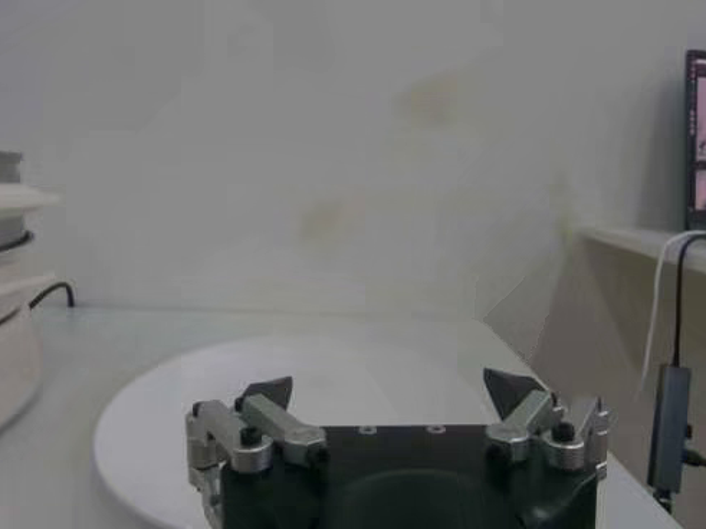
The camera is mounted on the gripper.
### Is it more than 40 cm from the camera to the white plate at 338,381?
yes

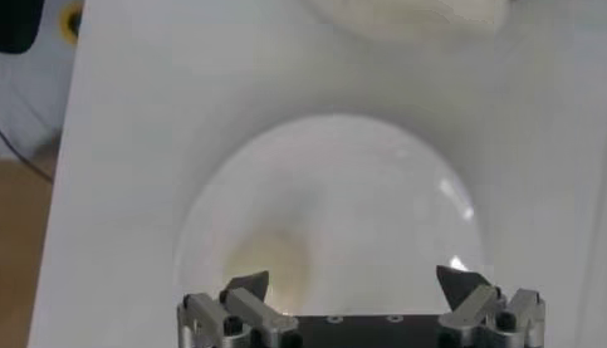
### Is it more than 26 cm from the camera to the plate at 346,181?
yes

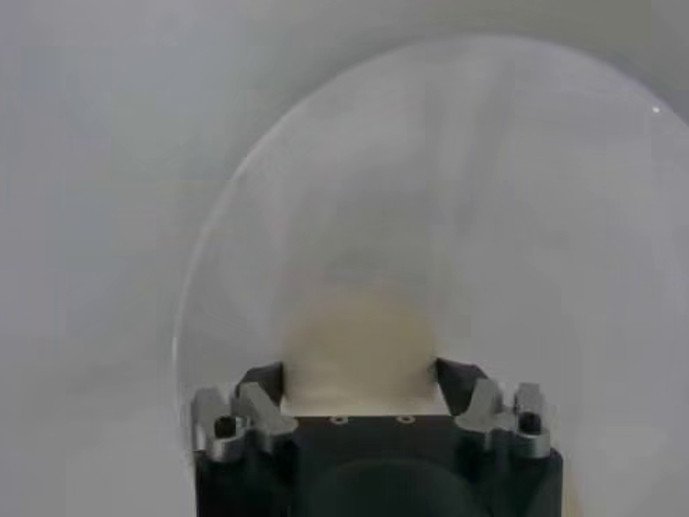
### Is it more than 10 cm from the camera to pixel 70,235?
yes

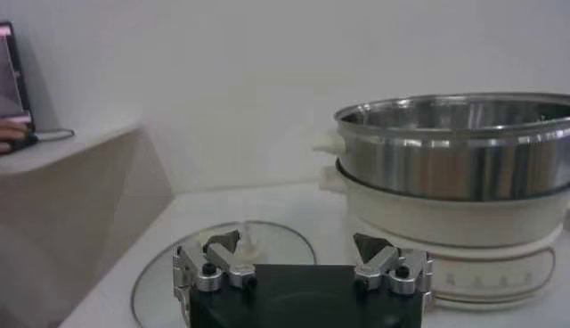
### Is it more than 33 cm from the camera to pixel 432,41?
yes

